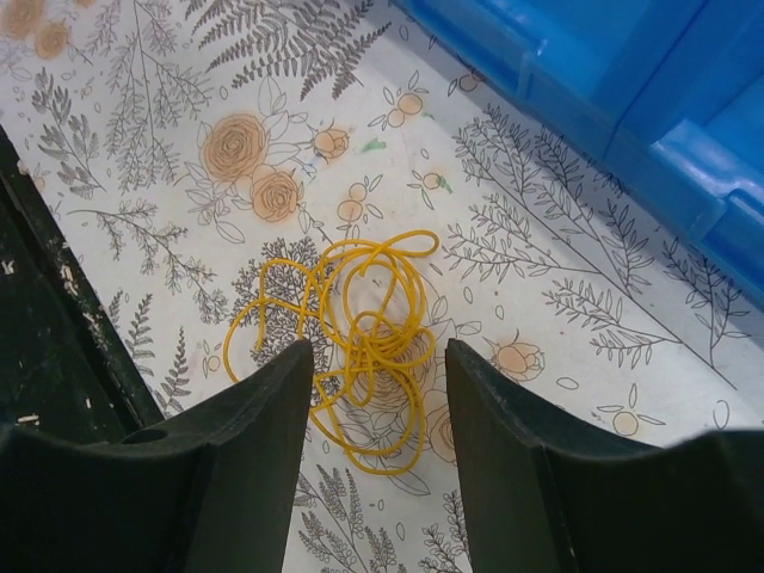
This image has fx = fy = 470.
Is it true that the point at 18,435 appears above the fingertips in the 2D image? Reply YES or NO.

NO

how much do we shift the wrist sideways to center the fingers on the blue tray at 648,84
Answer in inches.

3.1 in right

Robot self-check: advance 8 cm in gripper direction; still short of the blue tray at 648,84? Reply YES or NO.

NO

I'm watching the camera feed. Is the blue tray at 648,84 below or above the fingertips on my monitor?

above

